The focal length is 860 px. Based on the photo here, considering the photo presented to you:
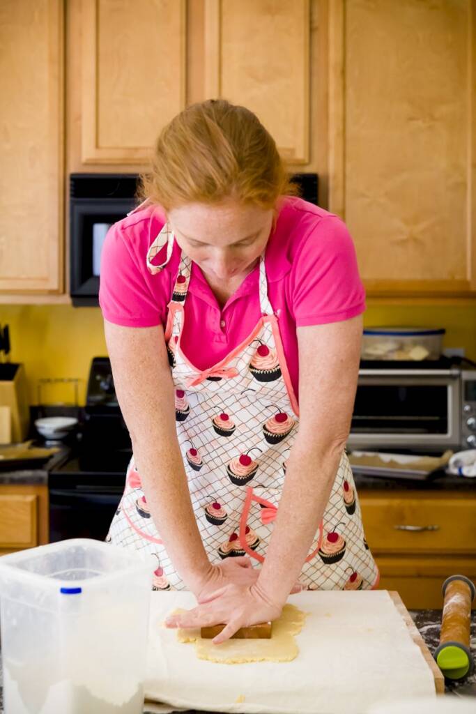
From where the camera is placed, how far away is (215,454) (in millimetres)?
1480

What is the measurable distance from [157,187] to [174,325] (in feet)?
0.91

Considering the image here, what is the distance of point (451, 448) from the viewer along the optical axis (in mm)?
2666

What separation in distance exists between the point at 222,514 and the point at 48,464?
119 cm

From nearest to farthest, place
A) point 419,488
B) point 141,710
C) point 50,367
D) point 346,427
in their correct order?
point 141,710, point 346,427, point 419,488, point 50,367

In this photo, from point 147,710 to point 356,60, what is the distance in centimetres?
214

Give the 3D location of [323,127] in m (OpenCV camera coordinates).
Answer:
(0.27, -0.71, 2.67)

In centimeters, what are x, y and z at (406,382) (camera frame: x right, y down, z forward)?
(52, 8, 265)

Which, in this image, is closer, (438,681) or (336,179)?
(438,681)

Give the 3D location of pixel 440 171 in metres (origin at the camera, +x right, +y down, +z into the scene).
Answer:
(0.62, -0.57, 2.65)

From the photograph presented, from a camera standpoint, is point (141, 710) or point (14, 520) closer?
point (141, 710)

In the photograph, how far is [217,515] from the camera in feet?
4.83

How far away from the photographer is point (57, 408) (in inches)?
119

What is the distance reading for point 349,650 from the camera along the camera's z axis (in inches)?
44.1

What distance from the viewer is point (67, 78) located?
2684 mm

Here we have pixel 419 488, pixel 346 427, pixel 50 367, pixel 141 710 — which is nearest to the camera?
pixel 141 710

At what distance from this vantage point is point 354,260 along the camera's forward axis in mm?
1269

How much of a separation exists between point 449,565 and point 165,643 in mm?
1528

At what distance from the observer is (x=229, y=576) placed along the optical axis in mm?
1298

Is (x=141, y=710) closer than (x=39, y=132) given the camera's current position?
Yes

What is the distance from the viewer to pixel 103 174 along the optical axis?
2.65 m

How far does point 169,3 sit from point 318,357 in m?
1.79

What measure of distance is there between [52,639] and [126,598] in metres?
0.09
